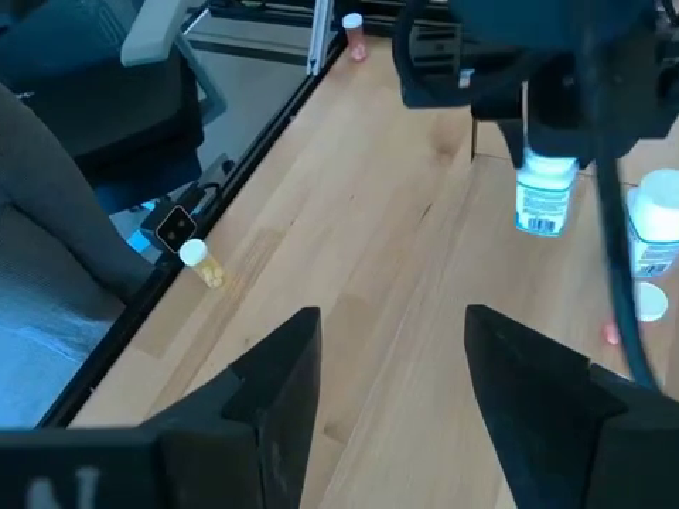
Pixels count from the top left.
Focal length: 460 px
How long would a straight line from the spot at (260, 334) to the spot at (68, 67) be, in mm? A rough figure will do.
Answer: Approximately 1120 millimeters
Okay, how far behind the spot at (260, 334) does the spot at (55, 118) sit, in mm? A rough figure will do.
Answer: Approximately 610 millimeters
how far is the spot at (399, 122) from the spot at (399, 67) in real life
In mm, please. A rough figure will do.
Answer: Approximately 348 millimeters
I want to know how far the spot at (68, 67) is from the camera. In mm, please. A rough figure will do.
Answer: Approximately 1199 millimeters
